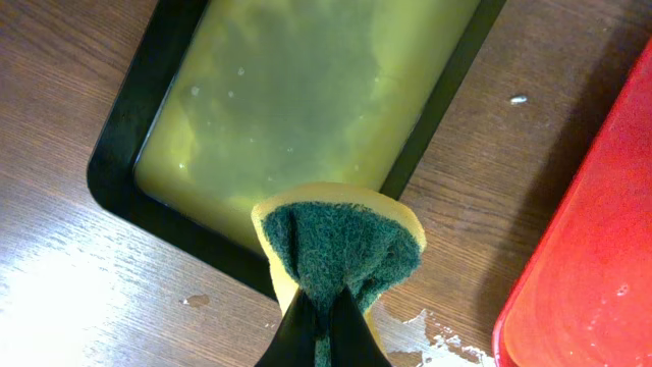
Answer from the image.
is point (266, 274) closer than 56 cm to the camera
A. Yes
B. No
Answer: A. Yes
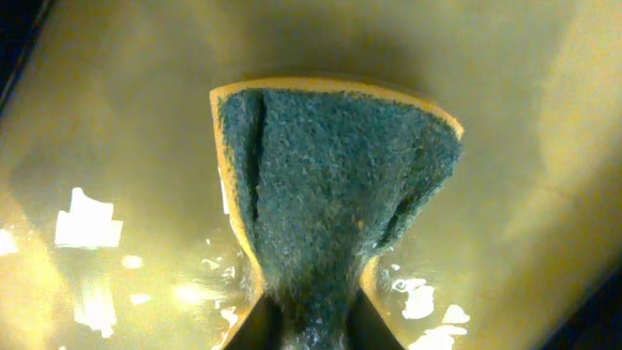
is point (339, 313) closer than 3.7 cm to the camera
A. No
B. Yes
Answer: A. No
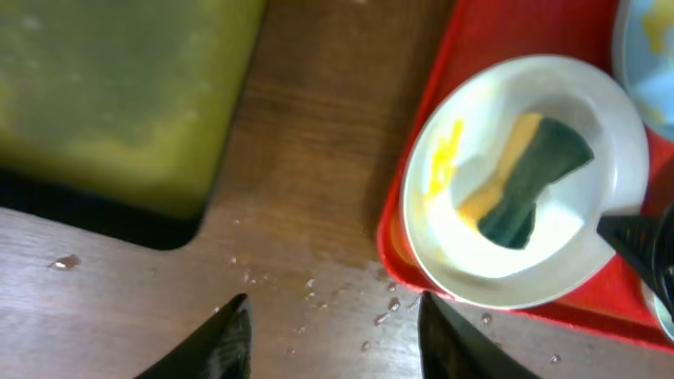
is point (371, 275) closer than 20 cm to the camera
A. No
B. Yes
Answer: A. No
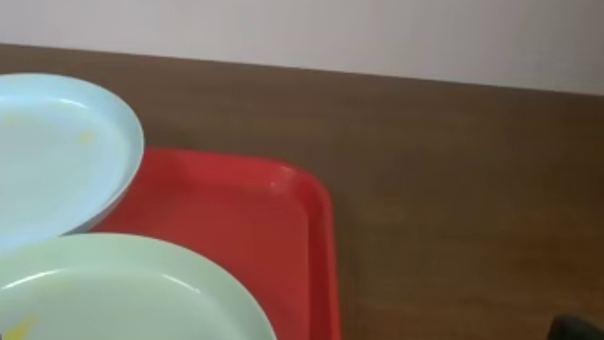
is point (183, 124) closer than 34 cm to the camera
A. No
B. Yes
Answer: A. No
